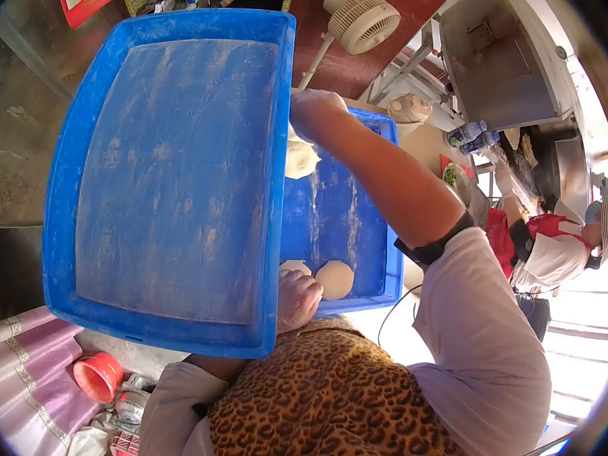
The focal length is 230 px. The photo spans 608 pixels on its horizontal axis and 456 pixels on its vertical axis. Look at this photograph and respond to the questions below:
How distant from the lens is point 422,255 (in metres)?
0.269

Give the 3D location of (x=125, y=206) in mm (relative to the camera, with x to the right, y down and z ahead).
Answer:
(-232, -26, 238)

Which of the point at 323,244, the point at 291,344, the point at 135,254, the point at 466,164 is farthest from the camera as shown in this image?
the point at 466,164

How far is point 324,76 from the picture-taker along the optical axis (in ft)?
3.920

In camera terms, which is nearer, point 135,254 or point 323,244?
point 135,254

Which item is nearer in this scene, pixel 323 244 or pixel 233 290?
pixel 233 290

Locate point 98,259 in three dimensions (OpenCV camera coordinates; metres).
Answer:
(-0.276, 0.046, 0.221)

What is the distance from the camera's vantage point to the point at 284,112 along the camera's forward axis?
227 millimetres

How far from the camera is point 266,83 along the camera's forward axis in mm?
296

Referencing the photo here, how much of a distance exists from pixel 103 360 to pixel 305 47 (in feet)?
7.092

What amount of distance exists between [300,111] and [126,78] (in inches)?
11.80

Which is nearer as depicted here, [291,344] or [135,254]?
[135,254]

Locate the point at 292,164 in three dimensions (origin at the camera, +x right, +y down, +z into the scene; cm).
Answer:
(-2.4, -14.0, 50.1)

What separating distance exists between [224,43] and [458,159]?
0.973m

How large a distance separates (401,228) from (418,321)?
0.137m

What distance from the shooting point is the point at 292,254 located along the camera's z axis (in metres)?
0.504

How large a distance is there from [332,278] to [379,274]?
0.128m

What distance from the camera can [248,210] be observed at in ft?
0.910

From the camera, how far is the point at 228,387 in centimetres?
28.5

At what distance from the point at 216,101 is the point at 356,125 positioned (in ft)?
0.643

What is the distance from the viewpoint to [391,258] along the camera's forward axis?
541 millimetres

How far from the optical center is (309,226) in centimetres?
52.0

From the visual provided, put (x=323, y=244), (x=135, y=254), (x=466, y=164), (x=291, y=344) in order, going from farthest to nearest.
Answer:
(x=466, y=164), (x=323, y=244), (x=291, y=344), (x=135, y=254)
